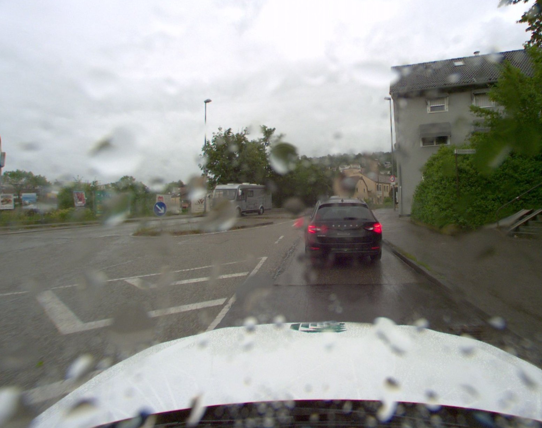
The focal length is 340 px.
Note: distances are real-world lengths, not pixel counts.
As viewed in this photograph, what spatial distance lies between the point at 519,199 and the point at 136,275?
11954 millimetres

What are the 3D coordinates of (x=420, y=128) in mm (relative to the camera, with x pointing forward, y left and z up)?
(18600, -8818, 4945)

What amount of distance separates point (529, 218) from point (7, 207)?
2429 centimetres

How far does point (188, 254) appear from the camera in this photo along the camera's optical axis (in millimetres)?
9353

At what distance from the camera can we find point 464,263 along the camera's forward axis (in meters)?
6.46

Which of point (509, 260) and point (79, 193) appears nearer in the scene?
point (509, 260)

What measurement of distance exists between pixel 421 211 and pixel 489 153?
10.9 feet

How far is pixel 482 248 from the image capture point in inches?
303

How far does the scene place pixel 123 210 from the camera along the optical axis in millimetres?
26768

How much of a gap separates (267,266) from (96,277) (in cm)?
328

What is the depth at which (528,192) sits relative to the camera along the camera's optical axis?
10.8m

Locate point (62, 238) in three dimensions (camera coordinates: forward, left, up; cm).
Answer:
(1350, 750, -83)

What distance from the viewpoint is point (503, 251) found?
285 inches

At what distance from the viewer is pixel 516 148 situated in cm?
1156

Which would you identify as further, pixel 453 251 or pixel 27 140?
pixel 27 140

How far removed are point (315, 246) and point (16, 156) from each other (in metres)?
20.5

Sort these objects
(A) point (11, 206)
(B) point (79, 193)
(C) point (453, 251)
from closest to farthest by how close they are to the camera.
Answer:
(C) point (453, 251) < (A) point (11, 206) < (B) point (79, 193)

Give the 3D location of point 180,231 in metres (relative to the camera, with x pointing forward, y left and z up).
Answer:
(14.13, 3.50, -0.66)

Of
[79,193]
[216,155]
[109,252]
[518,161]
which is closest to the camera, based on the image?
[109,252]

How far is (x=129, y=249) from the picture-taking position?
1052cm

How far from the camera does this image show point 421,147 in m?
19.1

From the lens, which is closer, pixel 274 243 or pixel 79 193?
pixel 274 243

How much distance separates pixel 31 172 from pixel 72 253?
547 inches
